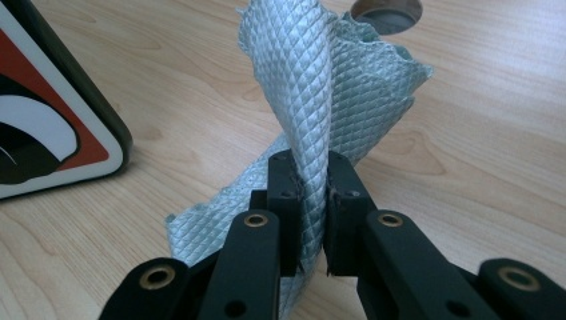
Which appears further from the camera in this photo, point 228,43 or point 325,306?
point 228,43

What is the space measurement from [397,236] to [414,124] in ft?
0.37

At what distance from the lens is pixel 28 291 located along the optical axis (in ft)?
0.54

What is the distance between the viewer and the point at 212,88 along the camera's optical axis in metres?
0.20

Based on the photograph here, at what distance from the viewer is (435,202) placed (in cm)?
14.2

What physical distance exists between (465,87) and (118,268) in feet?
0.72

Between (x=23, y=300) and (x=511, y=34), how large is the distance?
325 mm

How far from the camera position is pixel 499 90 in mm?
161

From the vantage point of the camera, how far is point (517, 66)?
16.6 centimetres

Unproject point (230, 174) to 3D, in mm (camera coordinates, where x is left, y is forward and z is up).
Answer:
(31, 172, -8)

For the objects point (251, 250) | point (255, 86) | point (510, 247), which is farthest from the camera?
point (255, 86)

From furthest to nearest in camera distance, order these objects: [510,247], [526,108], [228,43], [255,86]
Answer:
[228,43]
[255,86]
[526,108]
[510,247]

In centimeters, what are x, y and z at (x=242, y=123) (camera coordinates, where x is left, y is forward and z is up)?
(2.5, 18.6, 2.3)

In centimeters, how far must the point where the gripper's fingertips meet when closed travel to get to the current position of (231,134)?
8.6

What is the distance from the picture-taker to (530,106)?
15.4 cm

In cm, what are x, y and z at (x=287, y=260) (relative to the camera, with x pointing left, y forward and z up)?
(-0.2, 7.8, -2.7)

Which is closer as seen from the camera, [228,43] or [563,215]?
[563,215]

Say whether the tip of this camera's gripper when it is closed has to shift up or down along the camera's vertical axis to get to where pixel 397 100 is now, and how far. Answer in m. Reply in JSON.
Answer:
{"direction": "up", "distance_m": 0.027}

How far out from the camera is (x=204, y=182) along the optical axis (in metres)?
0.17

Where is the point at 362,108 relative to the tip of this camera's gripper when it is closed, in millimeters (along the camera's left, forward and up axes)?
(-19, -13, 24)

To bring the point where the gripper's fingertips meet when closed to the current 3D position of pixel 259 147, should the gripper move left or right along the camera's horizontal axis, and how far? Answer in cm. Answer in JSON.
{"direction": "left", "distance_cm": 2.2}

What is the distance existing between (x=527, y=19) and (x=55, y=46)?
26.1 centimetres

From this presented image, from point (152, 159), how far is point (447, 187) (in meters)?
0.17

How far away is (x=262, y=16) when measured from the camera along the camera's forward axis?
0.259 feet

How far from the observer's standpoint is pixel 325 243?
85mm

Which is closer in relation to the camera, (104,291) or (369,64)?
(369,64)
